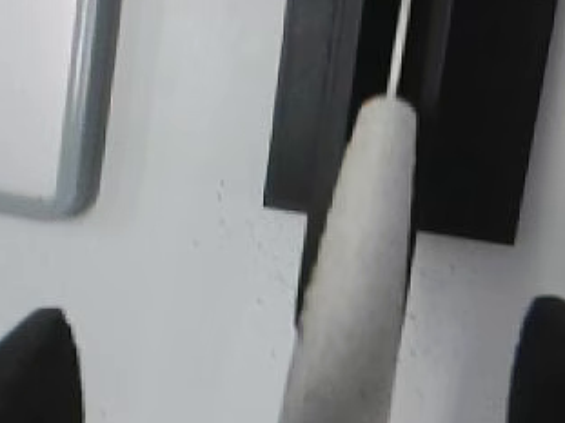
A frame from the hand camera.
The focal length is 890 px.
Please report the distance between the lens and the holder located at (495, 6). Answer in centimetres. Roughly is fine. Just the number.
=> 25
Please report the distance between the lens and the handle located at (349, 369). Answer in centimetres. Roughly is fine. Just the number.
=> 13
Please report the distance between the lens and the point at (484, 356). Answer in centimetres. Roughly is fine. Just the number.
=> 28
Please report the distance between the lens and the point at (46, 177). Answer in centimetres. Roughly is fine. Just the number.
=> 29
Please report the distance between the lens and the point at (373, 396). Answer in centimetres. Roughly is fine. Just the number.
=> 14
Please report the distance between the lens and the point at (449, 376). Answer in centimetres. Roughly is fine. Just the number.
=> 28
